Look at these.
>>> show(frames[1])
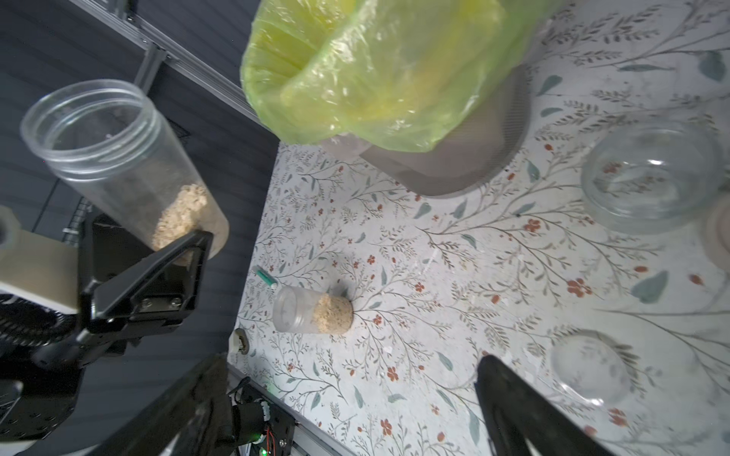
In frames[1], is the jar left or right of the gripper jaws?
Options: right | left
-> left
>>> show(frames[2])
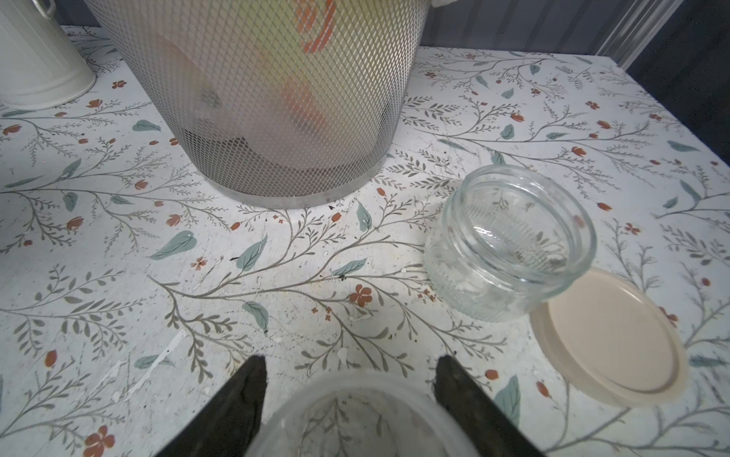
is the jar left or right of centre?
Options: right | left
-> right
